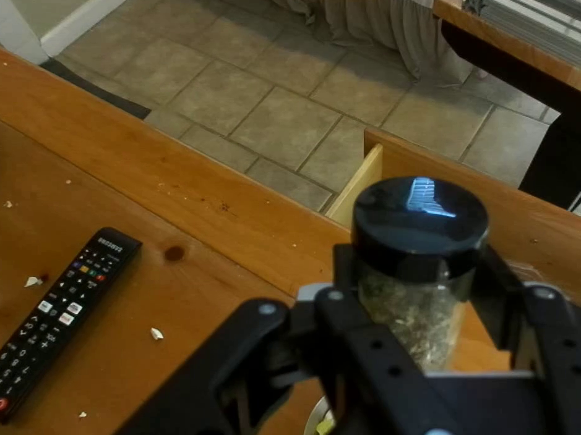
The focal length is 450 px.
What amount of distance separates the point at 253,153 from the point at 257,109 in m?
0.210

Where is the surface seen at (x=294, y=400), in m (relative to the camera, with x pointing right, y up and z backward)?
(0.003, -0.140, -0.348)

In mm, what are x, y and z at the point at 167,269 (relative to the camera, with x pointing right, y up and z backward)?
(-109, -47, -422)

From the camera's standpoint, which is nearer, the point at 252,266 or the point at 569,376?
the point at 569,376

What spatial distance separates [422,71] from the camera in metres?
1.690

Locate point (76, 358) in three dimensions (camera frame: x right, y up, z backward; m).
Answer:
(-0.176, -0.117, -0.394)

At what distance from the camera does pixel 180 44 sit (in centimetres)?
195.3

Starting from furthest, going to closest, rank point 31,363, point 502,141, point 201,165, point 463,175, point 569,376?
1. point 502,141
2. point 463,175
3. point 201,165
4. point 31,363
5. point 569,376

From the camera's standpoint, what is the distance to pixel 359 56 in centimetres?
178.1

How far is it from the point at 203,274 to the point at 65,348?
0.122 m

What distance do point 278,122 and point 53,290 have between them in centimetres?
133.0

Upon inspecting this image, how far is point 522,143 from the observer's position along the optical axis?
1.476 metres

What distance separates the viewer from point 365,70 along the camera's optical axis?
1739 mm

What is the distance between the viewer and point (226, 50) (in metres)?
1.891

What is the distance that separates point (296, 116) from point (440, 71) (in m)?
0.562

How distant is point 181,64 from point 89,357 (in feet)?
5.546

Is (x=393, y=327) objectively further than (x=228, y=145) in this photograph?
No

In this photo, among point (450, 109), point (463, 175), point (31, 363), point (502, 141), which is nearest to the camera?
point (31, 363)

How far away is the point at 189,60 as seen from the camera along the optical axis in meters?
1.896

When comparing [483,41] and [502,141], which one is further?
[502,141]

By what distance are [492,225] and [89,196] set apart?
19.73 inches

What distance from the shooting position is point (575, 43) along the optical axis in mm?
602

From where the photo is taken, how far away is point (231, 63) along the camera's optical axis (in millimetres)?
1853
